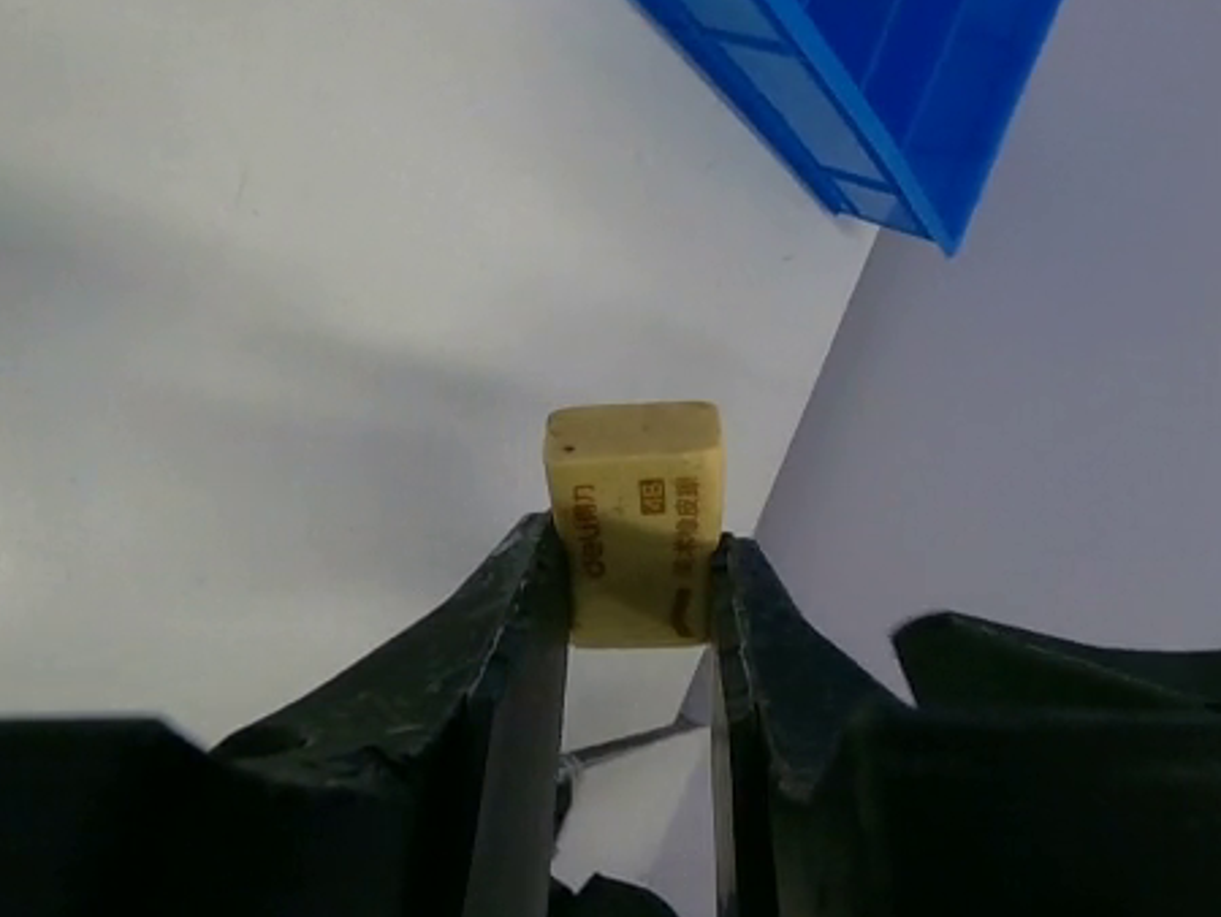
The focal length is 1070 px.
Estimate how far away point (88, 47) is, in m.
0.267
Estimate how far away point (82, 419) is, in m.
0.303
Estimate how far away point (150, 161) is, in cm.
29.2
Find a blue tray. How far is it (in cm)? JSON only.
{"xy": [739, 42], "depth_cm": 43.6}
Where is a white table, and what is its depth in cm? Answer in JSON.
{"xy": [169, 177], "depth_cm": 29.8}
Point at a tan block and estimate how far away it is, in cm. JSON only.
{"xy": [633, 516], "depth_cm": 13.6}
